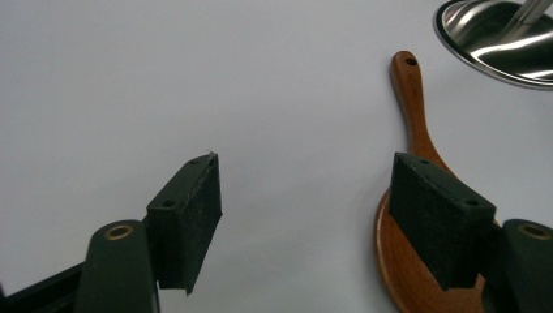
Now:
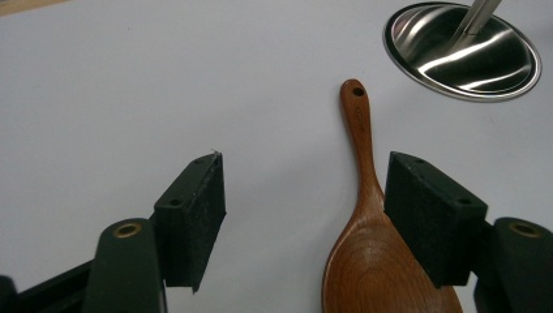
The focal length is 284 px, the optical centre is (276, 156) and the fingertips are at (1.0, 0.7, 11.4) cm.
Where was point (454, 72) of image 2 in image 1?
[508, 59]
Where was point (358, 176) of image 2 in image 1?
[409, 135]
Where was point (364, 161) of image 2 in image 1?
[417, 120]
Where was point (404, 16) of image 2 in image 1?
[457, 4]
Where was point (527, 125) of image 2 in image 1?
out of view
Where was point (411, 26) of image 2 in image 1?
[463, 13]
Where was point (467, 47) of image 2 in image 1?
[522, 36]
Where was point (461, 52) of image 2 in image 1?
[515, 41]
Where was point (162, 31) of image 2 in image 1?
out of view
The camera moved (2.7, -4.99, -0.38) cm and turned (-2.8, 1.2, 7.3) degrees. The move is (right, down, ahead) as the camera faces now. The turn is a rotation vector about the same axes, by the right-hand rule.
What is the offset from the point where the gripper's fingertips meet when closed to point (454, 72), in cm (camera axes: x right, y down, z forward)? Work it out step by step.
In image 1: (508, 59)
Lens distortion: small
Corrected for the turn = (508, 59) rotated by (2.8, -1.2, -7.3) degrees = (488, 16)
Disparity in y = 16 − 72 = -56 px
Pixels from centre = 16 − 156 = -140 px
Depth = (focal length × move down − pixels from centre × move ahead) / disparity = (284 × (-4.99) − (-140) × (-0.38)) / (-56) = (-1417.16 − 53.2) / (-56) = -1470.36 / (-56) = 26.3 cm
Right of the camera ≈ 16.7 cm
Down from the camera ≈ -7.9 cm
From the fingertips = (right, down, depth) − fingertips = (16.7, -7.9, 26.3) − (1.0, 0.7, 11.4) = (15.7, -8.6, 14.9) cm
Between the fingers? no
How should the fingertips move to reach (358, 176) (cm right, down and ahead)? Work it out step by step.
In image 1: (409, 135)
Lens distortion: small
Corrected for the turn = (409, 135) rotated by (2.8, -1.2, -7.3) degrees = (398, 105)
Disparity in y = 105 − 176 = -71 px
Pixels from centre = 105 − 156 = -51 px
Depth = (focal length × move down − pixels from centre × move ahead) / disparity = (284 × (-4.99) − (-51) × (-0.38)) / (-71) = (-1417.16 − 19.38) / (-71) = -1436.54 / (-71) = 20.2 cm
Right of the camera = (x − centre x) × depth / focal length = (358 − 276) × 20.2 / 284 = 5.8 cm
Down from the camera = (y − centre y) × depth / focal length = (176 − 156) × 20.2 / 284 = 1.4 cm
From the fingertips = (right, down, depth) − fingertips = (5.8, 1.4, 20.2) − (1.0, 0.7, 11.4) = (4.8, 0.7, 8.8) cm
Between the fingers? no
